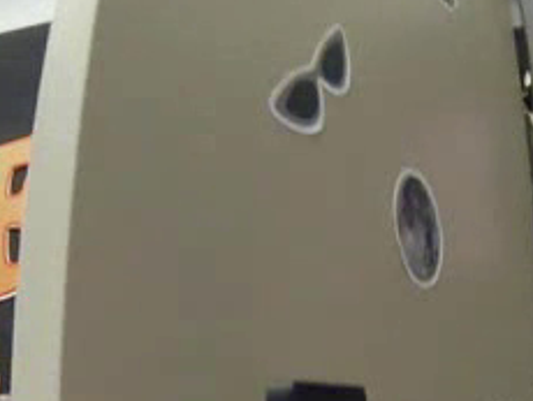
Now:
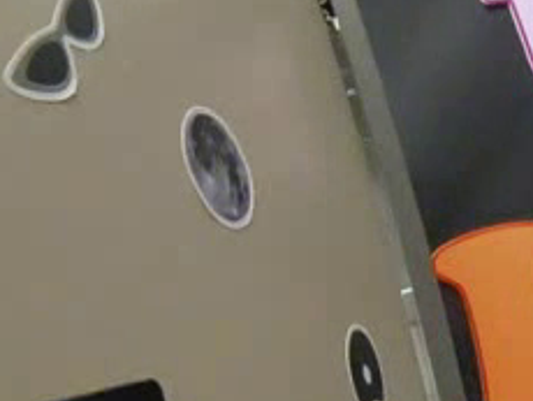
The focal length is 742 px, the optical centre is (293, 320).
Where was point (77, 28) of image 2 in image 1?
[329, 73]
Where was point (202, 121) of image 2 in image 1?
[412, 183]
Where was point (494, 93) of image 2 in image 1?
out of view
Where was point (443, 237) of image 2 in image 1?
out of view
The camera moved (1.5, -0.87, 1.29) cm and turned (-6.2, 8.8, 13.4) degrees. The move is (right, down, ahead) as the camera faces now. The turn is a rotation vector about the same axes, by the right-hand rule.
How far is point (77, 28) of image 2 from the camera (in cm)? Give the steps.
In image 1: (329, 73)
Lens distortion: too large to triangulate
Depth by eye ≈ 19.1 cm
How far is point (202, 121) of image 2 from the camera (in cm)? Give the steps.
In image 1: (412, 183)
Lens distortion: too large to triangulate
Depth by eye ≈ 24.8 cm
